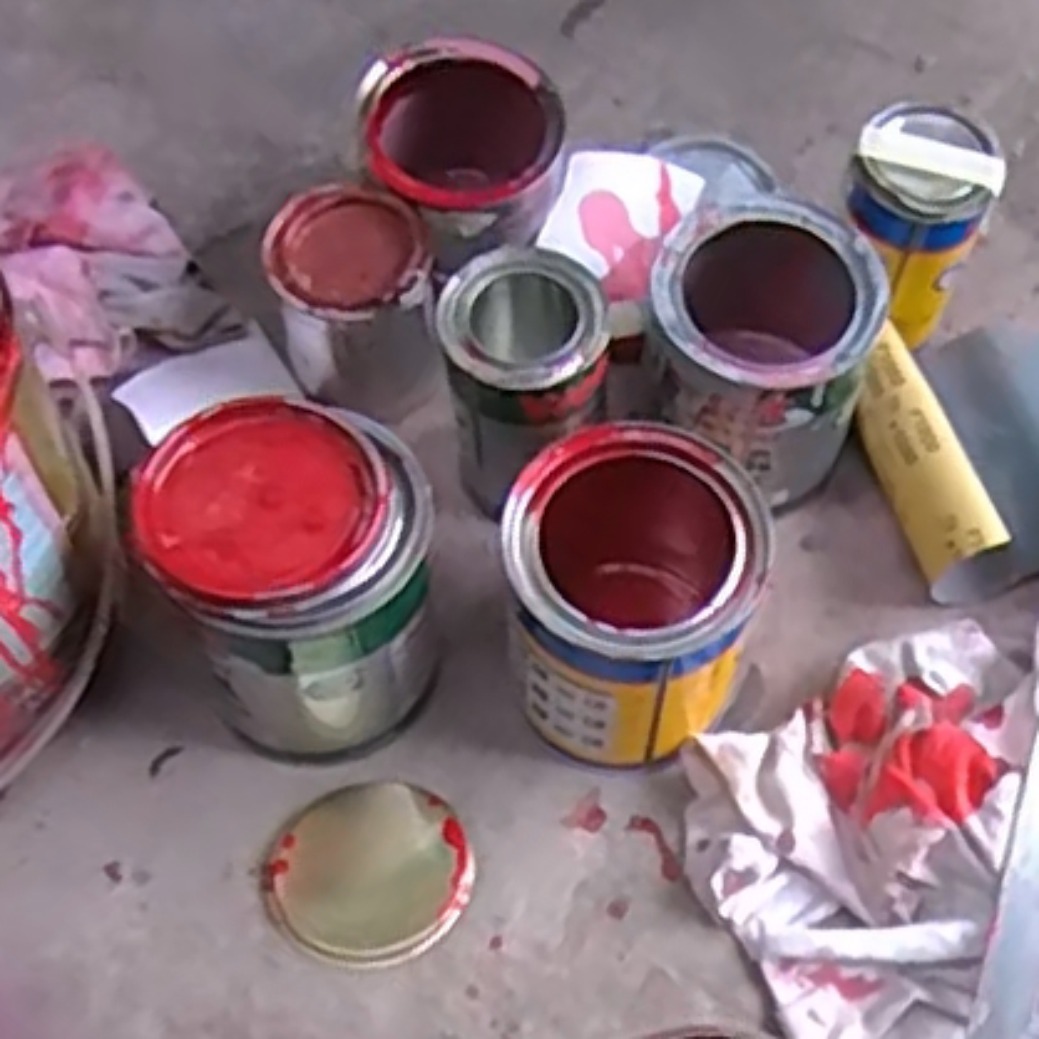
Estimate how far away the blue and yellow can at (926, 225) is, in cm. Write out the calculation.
Opposite edges: (985, 126), (891, 319)
True span ≈ 11.1 cm
Span in pixels = √((985 - 891)² + (319 - 126)²) = 215 px
Focal length ≈ 1410 px
Depth = focal length · true span / span in pixels = 1410 · 11.1 / 215 = 72.8 cm
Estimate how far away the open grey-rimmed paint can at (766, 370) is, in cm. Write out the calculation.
Opposite edges: (772, 192), (772, 510)
True span ≈ 15.5 cm
Span in pixels = 510 - 192 = 318 px
Depth = focal length · true span / span in pixels = 1410 · 15.5 / 318 = 68.7 cm
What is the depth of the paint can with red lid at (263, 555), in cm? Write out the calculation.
Opposite edges: (282, 396), (282, 755)
True span ≈ 15.0 cm
Span in pixels = 755 - 396 = 359 px
Depth = focal length · true span / span in pixels = 1410 · 15.0 / 359 = 58.9 cm
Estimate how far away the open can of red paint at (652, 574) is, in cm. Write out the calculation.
Opposite edges: (630, 421), (630, 768)
True span ≈ 15.1 cm
Span in pixels = 768 - 421 = 347 px
Depth = focal length · true span / span in pixels = 1410 · 15.1 / 347 = 61.4 cm
